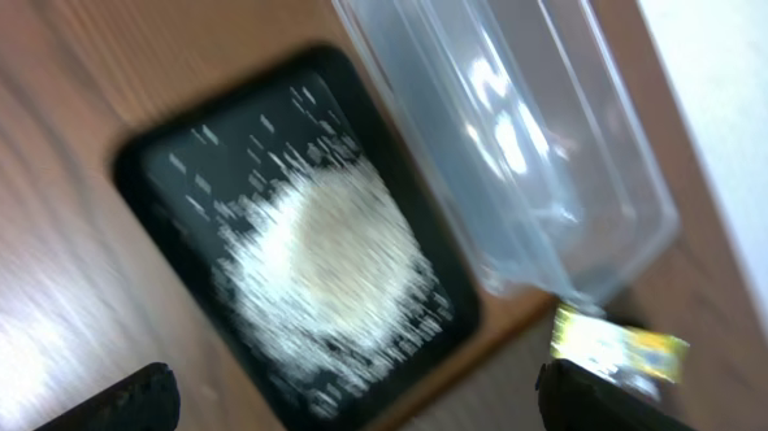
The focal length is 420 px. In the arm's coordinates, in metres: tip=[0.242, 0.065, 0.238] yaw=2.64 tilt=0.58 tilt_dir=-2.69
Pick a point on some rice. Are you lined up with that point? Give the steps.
Rice: pixel (325, 260)
Spot straight below the gripper: (239, 280)
Error right in the picture ≈ 0.068 m
Error up in the picture ≈ 0.015 m
Picture right, in the arm's axes = (cos(yaw), sin(yaw)) = (cos(2.64), sin(2.64)) = (-0.877, 0.481)
Picture up, in the arm's axes = (-sin(yaw), cos(yaw)) = (-0.481, -0.877)
Move = error right · picture right + error up · picture up = 0.068 · (-0.877, 0.481) + 0.015 · (-0.481, -0.877) = (-0.067, 0.020) m
Target = tip + move = (0.242, 0.065) + (-0.067, 0.020) = (0.175, 0.085) m
Length of the move = √((-0.067)² + 0.020²) = 0.070 m
Lined up (within 0.02 m)? 0.070 ≥ 0.02, so no
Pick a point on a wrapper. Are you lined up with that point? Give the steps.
Wrapper: pixel (619, 349)
Spot straight below the gripper: (239, 280)
Error right in the picture ≈ 0.356 m
Error up in the picture ≈ -0.073 m
Picture right, in the arm's axes = (cos(yaw), sin(yaw)) = (cos(2.64), sin(2.64)) = (-0.877, 0.481)
Picture up, in the arm's axes = (-sin(yaw), cos(yaw)) = (-0.481, -0.877)
Move = error right · picture right + error up · picture up = 0.356 · (-0.877, 0.481) + (-0.073) · (-0.481, -0.877) = (-0.277, 0.235) m
Target = tip + move = (0.242, 0.065) + (-0.277, 0.235) = (-0.035, 0.300) m
Length of the move = √((-0.277)² + 0.235²) = 0.363 m
Lined up (within 0.02 m)? 0.363 ≥ 0.02, so no
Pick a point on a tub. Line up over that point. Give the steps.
Tub: pixel (523, 130)
Spot straight below the gripper: (239, 280)
Error right in the picture ≈ 0.261 m
Error up in the picture ≈ 0.139 m
Picture right, in the arm's axes = (cos(yaw), sin(yaw)) = (cos(2.64), sin(2.64)) = (-0.877, 0.481)
Picture up, in the arm's axes = (-sin(yaw), cos(yaw)) = (-0.481, -0.877)
Move = error right · picture right + error up · picture up = 0.261 · (-0.877, 0.481) + 0.139 · (-0.481, -0.877) = (-0.296, 0.004) m
Target = tip + move = (0.242, 0.065) + (-0.296, 0.004) = (-0.054, 0.069) m
Length of the move = √((-0.296)² + 0.004²) = 0.296 m
Already lined up (within 0.02 m)? 0.296 ≥ 0.02, so no
